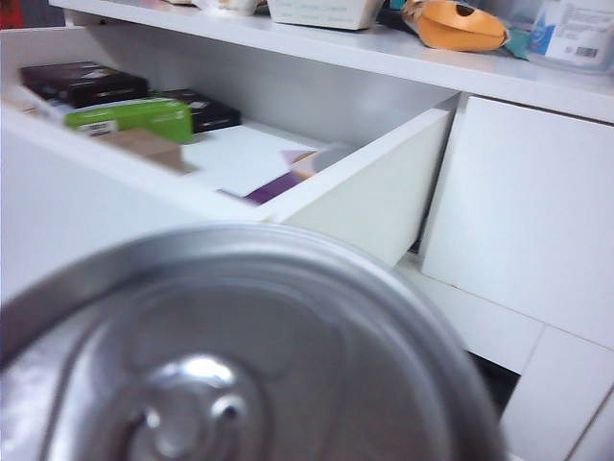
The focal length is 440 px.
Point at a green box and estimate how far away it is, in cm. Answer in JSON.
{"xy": [163, 115], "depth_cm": 55.6}
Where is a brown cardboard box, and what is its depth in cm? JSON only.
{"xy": [144, 143], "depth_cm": 50.4}
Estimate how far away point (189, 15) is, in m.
0.52
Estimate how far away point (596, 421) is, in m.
0.43
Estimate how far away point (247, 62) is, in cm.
62.6
